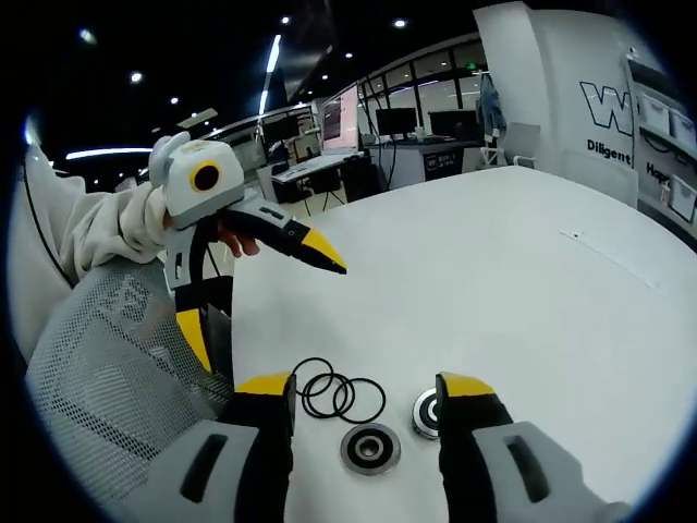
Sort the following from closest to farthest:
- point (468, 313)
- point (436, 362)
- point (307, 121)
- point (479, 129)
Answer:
point (436, 362)
point (468, 313)
point (479, 129)
point (307, 121)

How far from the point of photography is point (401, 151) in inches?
81.92

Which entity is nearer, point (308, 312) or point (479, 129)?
point (308, 312)

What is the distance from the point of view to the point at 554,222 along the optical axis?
0.347 metres

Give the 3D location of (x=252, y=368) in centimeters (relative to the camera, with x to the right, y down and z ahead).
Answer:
(-11.5, 10.9, 21.4)

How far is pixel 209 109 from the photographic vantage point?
10.500 ft

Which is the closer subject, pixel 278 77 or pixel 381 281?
pixel 381 281

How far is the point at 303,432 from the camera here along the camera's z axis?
15.1 centimetres

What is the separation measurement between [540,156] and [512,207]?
184.8 centimetres

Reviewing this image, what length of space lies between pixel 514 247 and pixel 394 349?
25.9cm

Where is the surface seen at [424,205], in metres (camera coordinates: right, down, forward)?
(0.151, -0.144, 0.505)

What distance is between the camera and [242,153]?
4.174 metres

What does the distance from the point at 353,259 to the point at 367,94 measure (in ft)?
17.644

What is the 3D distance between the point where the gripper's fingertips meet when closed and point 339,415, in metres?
0.071

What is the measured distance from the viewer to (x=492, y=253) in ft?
1.005

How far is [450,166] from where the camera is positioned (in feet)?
6.678

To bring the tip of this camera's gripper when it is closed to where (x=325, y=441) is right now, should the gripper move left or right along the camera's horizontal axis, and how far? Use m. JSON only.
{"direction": "left", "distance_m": 0.031}

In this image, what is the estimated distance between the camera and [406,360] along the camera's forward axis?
0.197 m

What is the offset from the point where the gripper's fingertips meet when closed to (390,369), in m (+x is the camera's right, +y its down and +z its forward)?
(0.024, 0.030, 0.067)

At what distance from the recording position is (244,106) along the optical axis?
3.727 metres

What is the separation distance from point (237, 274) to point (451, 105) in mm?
4025

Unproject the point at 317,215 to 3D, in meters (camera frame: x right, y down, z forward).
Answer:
(-0.106, -0.135, 0.576)

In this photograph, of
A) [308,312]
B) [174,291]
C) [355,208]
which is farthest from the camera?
[355,208]

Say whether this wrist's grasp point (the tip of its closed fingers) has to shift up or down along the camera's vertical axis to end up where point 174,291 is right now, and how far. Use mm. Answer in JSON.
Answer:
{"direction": "up", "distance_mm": 43}

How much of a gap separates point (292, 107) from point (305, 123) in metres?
0.615

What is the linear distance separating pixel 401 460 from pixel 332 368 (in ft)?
0.352

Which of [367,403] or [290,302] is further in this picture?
[290,302]
